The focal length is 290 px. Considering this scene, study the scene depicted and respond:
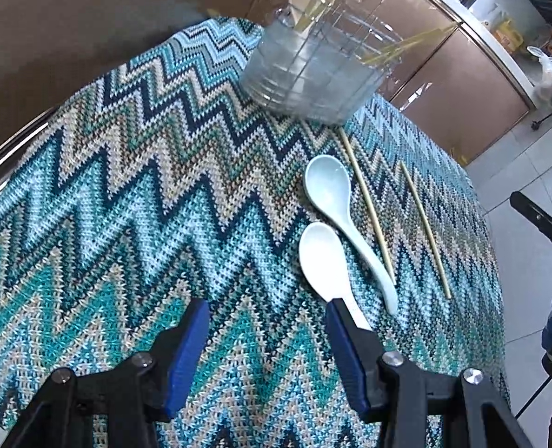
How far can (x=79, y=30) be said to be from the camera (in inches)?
6.64

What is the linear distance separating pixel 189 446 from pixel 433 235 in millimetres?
332

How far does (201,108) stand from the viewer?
0.784 ft

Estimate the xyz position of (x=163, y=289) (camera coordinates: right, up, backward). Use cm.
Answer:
(-6.4, -3.8, -15.2)

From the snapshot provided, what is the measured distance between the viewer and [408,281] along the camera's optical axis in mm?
251

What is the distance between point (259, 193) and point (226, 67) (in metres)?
0.18

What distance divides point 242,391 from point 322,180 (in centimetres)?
17.4

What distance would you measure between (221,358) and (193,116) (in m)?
0.19

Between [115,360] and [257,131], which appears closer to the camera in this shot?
[115,360]

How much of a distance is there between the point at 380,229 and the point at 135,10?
34.9 cm

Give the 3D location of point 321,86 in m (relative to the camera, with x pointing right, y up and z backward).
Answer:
(0.046, 0.136, -0.257)

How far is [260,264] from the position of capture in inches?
7.52

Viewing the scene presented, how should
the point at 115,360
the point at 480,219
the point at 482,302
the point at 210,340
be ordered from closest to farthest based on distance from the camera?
the point at 115,360 < the point at 210,340 < the point at 482,302 < the point at 480,219

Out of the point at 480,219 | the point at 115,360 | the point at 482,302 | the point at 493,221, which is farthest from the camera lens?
the point at 493,221

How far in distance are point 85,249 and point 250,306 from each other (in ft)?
0.35

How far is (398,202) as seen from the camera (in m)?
0.31

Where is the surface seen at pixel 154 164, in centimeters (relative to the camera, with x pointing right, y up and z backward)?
(-8.7, 4.3, -18.9)

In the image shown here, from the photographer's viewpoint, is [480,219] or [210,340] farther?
[480,219]

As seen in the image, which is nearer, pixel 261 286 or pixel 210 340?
pixel 210 340

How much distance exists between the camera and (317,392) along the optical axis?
0.16 meters

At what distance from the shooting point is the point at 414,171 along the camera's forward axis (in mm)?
374

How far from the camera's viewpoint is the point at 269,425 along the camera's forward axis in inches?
5.47

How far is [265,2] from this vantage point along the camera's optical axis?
47.3 cm
